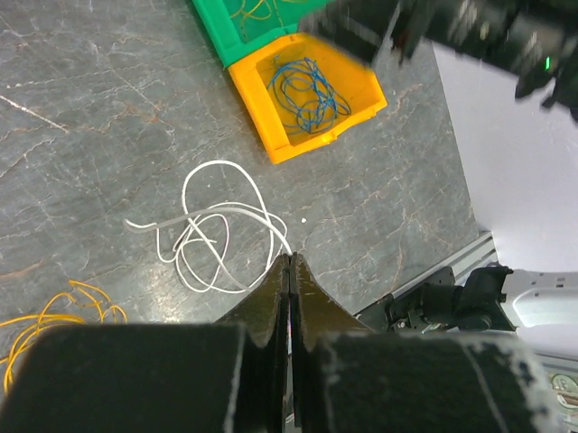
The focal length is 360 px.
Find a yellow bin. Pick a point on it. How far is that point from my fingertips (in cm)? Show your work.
Where the fingertips would meet: at (288, 263), depth ≈ 14.9 cm
Yellow bin: at (356, 83), depth ≈ 48.0 cm
Ahead = object depth - fingertip depth = 48.0 - 14.9 = 33.1 cm
Right of the fingertips ≈ 8.6 cm
Down from the fingertips ≈ -20.2 cm
Distance = √(ahead² + right² + down²) = √(33.1² + 8.6² + (-20.2)²) = 39.7 cm
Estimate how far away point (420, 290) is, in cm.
58.2
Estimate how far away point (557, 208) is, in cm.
68.2
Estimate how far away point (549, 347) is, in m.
0.75
